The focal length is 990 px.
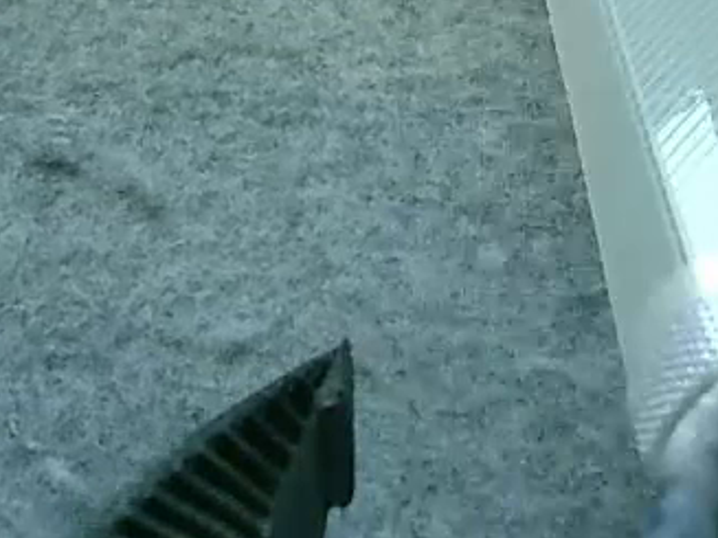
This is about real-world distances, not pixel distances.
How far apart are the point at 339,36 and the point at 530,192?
6.3 centimetres

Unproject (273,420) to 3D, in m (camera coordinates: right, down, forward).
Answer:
(-0.010, 0.018, 0.116)

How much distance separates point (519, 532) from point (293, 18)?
0.13m

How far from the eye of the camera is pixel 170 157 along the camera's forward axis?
231 mm

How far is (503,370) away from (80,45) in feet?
0.44

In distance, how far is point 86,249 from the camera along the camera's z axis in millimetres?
223

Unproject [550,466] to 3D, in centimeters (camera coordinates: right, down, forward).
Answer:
(3.7, 3.8, 19.3)

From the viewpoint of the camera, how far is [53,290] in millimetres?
220

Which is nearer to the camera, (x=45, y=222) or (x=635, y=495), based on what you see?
(x=635, y=495)

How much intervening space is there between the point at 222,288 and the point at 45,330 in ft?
0.13

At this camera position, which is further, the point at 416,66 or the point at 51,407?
the point at 416,66

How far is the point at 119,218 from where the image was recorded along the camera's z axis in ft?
0.74

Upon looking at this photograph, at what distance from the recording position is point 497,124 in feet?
0.74

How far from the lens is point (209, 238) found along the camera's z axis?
22.1 centimetres

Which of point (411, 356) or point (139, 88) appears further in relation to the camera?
point (139, 88)

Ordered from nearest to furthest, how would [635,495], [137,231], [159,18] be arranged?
1. [635,495]
2. [137,231]
3. [159,18]

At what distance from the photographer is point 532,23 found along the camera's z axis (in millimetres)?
236

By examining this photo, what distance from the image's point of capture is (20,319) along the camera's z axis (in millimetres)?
218

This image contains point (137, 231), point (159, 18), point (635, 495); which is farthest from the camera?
point (159, 18)

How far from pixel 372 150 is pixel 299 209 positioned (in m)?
0.02

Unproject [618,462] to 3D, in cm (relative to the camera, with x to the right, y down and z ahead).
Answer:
(5.0, 3.7, 19.1)

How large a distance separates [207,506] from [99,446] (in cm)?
10.9

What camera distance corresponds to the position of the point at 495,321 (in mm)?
205
